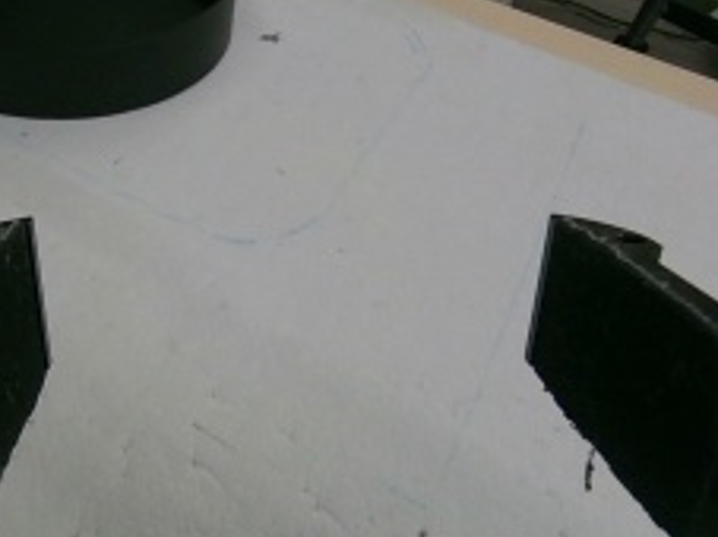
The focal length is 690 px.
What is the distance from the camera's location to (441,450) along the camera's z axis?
0.635ft

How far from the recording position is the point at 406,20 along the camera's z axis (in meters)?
0.353

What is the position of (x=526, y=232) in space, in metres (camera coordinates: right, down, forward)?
(0.059, -0.013, 0.264)

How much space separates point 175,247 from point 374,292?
0.219ft

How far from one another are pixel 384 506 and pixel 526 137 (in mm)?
182

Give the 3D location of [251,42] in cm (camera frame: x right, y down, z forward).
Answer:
(-4.9, -10.3, 31.2)

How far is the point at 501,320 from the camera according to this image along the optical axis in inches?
9.11

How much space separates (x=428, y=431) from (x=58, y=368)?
0.346ft

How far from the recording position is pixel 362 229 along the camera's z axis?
0.807ft

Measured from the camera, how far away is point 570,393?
0.110 m

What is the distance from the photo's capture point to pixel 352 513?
17.5 centimetres

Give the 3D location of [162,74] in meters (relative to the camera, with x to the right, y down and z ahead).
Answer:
(-0.076, -0.076, 0.261)

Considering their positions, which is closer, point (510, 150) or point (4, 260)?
point (4, 260)

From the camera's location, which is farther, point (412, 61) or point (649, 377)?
point (412, 61)

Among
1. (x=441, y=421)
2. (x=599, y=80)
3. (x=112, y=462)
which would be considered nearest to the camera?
(x=112, y=462)

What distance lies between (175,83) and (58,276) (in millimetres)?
105

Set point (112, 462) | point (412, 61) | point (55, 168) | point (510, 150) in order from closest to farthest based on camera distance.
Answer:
point (112, 462) → point (55, 168) → point (510, 150) → point (412, 61)

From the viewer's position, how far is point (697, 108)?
1.138 ft

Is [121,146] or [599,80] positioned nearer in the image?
[121,146]

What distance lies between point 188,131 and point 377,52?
0.108 metres

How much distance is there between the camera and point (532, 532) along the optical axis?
0.604ft

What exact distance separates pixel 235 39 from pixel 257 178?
9.5 centimetres

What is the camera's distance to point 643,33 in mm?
1087
